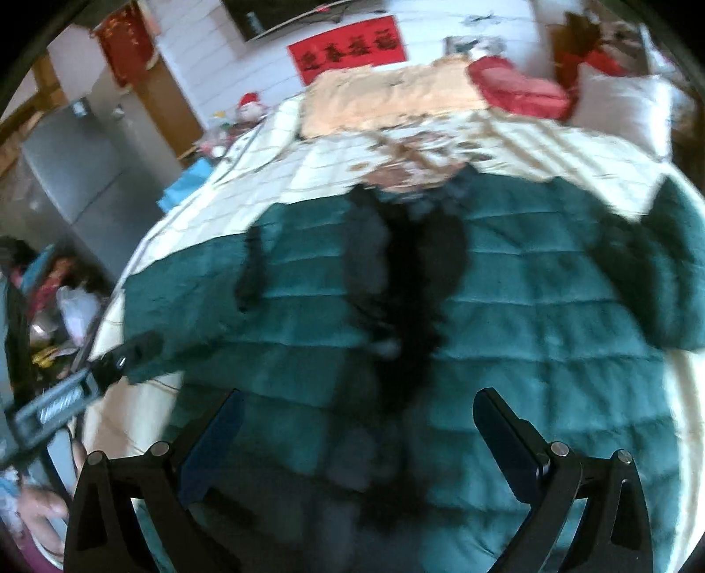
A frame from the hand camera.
Input: For this image, determine the depth of the large teal quilted coat at (507, 309).
A) 359 millimetres
B) 735 millimetres
C) 176 millimetres
Output: C) 176 millimetres
Input: Point (254, 511) is how far from the camera?
A) 65 millimetres
B) 133 millimetres
Output: B) 133 millimetres
Input: Find the depth of point (443, 427).
A) 74 millimetres
B) 139 millimetres
Output: B) 139 millimetres
Input: Estimate the distance from the camera to point (224, 154).
A) 349 millimetres
B) 565 millimetres
C) 1483 millimetres
D) 915 millimetres
Output: D) 915 millimetres
